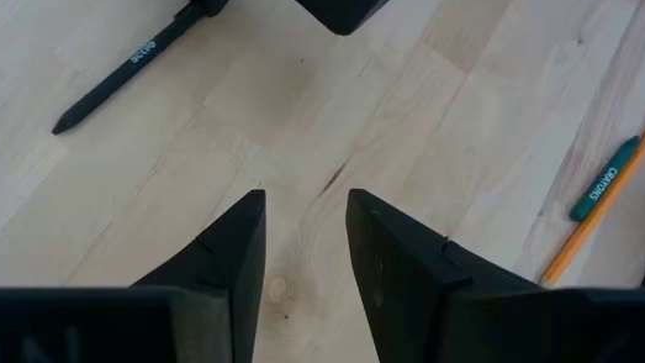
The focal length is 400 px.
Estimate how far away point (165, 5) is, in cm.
26.5
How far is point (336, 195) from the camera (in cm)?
26.1
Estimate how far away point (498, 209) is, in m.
0.278
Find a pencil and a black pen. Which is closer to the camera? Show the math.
Pencil: at (614, 189), depth: about 29.2 cm
Black pen: at (193, 12), depth: about 26.2 cm
Compare the depths: 26.2 < 29.2
Closer: black pen
